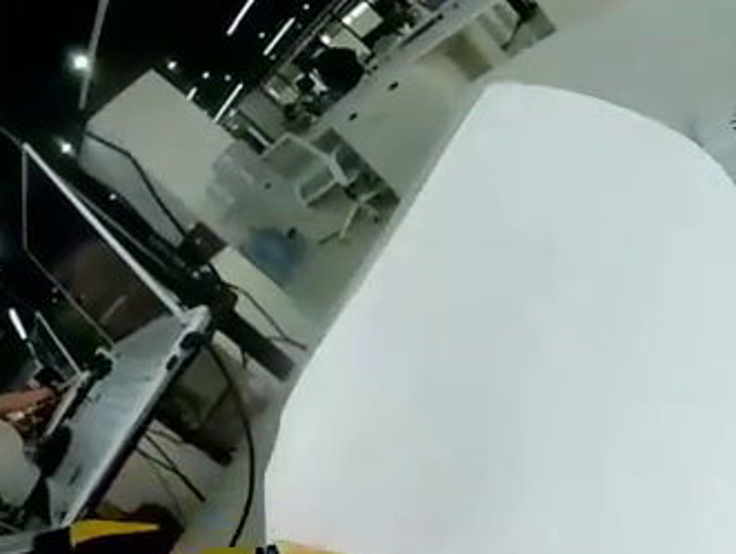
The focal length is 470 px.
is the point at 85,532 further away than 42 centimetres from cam No.
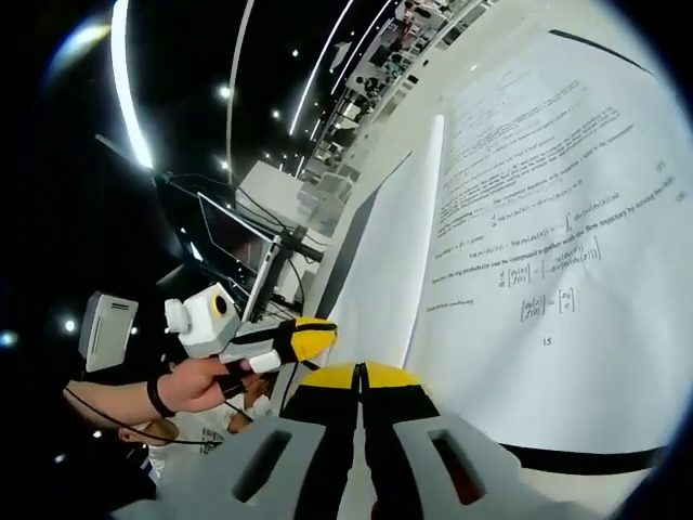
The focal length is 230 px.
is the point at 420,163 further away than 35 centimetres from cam No.
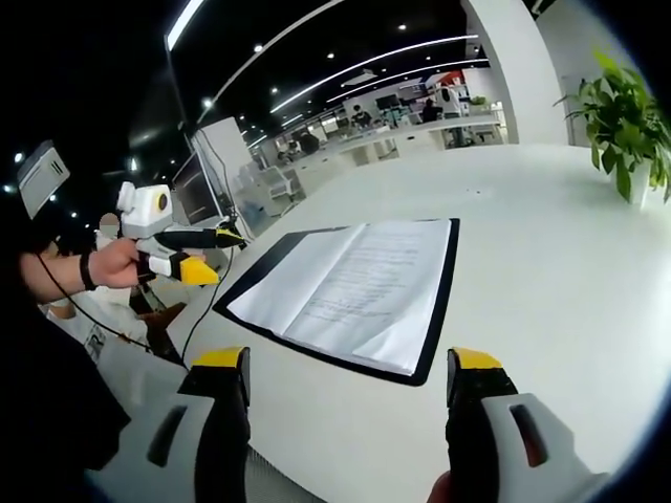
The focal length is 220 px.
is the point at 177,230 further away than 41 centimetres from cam No.
